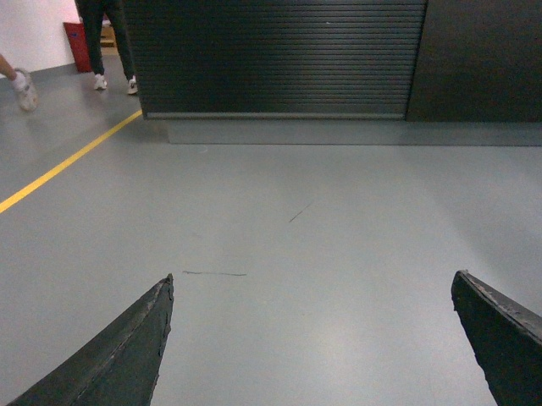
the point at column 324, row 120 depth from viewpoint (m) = 1.73
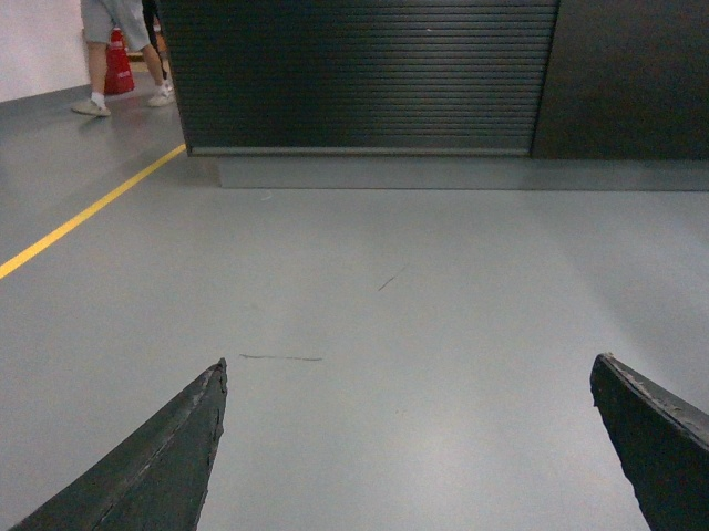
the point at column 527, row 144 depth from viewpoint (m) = 1.65
